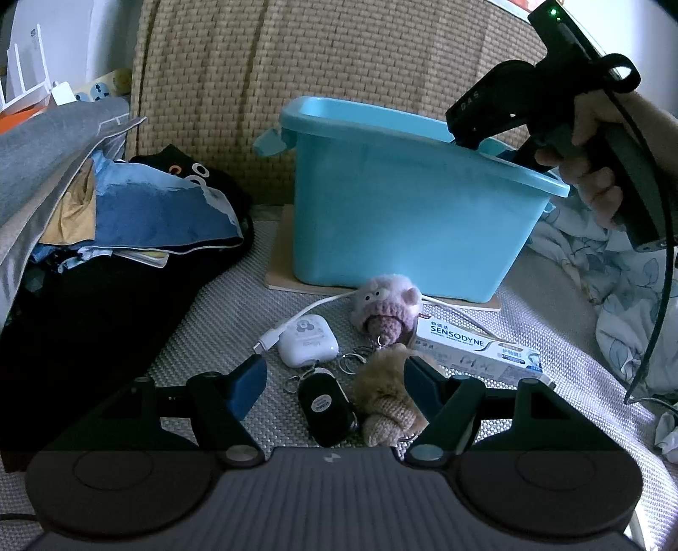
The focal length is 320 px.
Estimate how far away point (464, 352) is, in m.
0.227
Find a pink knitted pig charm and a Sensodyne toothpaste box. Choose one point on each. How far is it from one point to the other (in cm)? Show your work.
Pink knitted pig charm: pixel (387, 307), depth ≈ 22.9 cm
Sensodyne toothpaste box: pixel (460, 349), depth ≈ 22.7 cm
Offset across the image ≈ 6.7 cm
Depth offset = 22.9 − 22.7 = 0.2 cm
Straight-line distance = √(offset across the image² + depth offset²) = √(6.7² + 0.2²) = 6.7 cm
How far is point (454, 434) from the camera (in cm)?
6.6
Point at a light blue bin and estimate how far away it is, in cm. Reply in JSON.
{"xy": [387, 198], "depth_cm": 23.6}
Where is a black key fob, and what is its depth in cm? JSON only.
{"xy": [326, 406], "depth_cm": 17.8}
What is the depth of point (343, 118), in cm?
33.4
